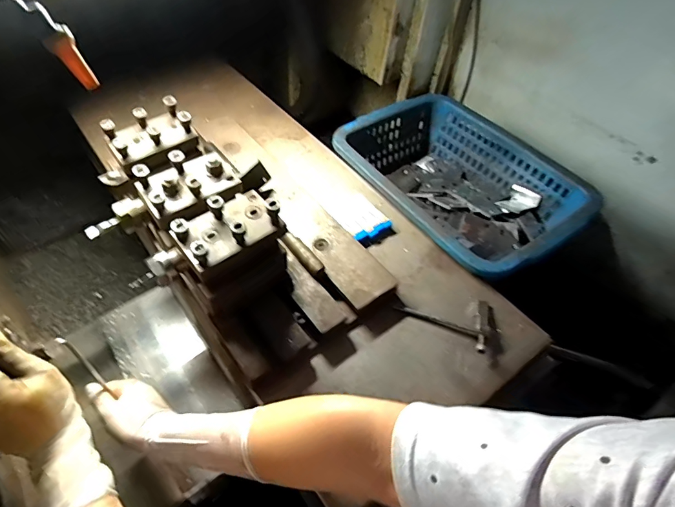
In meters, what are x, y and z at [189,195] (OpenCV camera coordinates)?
(-0.157, -0.061, 0.425)

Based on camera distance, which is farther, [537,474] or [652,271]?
[652,271]

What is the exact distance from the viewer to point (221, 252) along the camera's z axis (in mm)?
378

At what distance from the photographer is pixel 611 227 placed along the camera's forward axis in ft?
2.452

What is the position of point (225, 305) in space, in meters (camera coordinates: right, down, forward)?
(-0.119, 0.055, 0.428)

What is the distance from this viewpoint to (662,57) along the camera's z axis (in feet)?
1.696

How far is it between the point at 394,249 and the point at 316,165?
0.602 ft

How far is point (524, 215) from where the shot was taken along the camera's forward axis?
0.675 metres

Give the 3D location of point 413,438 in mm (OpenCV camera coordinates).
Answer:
(48, 119, 272)

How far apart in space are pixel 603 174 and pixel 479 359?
0.517 m

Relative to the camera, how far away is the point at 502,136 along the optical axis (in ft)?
2.235

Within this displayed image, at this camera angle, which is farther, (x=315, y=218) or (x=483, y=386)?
(x=315, y=218)

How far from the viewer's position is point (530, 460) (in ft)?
0.746

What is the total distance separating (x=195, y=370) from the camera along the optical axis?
21.06 inches

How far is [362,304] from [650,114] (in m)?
0.498

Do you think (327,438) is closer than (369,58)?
Yes

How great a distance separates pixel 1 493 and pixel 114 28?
0.721 meters

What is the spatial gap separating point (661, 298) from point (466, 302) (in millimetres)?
462

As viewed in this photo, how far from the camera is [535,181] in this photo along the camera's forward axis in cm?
65.8

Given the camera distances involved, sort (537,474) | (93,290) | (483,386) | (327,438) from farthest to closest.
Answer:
(93,290), (483,386), (327,438), (537,474)

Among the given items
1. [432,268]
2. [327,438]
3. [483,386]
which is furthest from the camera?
[432,268]

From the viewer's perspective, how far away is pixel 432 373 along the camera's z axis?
0.446 meters

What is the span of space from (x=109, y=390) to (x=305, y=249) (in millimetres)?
256
